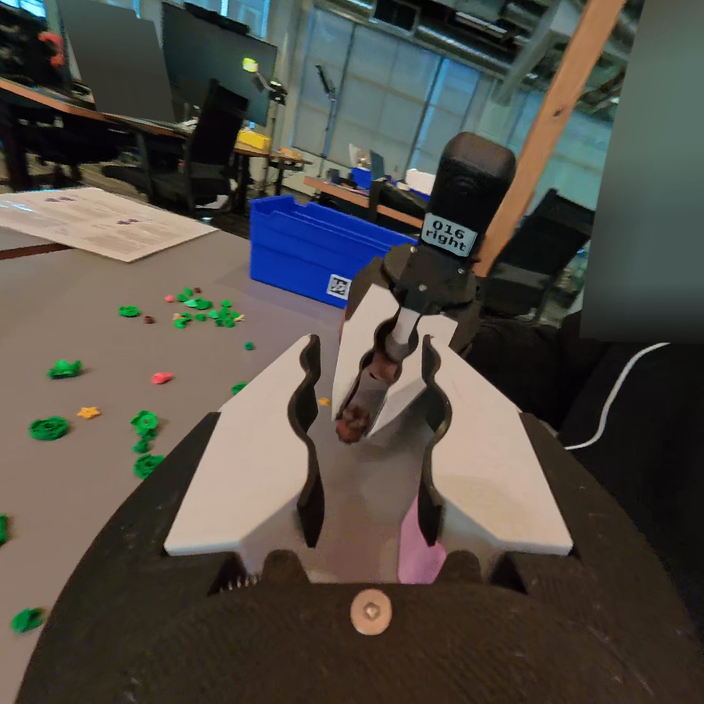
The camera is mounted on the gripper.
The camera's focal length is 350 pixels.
[request] Tell me the distance from the camera to the brown brick located at (352, 424). Tell me briefly.
[reply] Looks like 19.5 cm.
[request] So how far away from us is the point at (570, 84) in this picture? Tell me briefly.
[reply] Maybe 221.7 cm.
[request] Depth of the point at (531, 139) from the viewer? Tell me briefly.
[reply] About 238.4 cm from the camera.
[request] How far does the point at (349, 529) lie from the point of view of this shot? Answer in a sentence.
[reply] Its depth is about 20.7 cm.
[request] Give me the depth of the point at (210, 43). Answer in a sentence.
[reply] I'd estimate 512.7 cm.
[request] depth from camera for the point at (582, 458)
Tell me briefly.
[reply] Depth: 26.3 cm.
[request] Range to the point at (153, 272)? Answer in a sentence.
[reply] I'd estimate 44.7 cm.
[request] Has the point at (41, 59) got more than 100 cm of space between it and the camera? Reply YES or NO.
[reply] YES
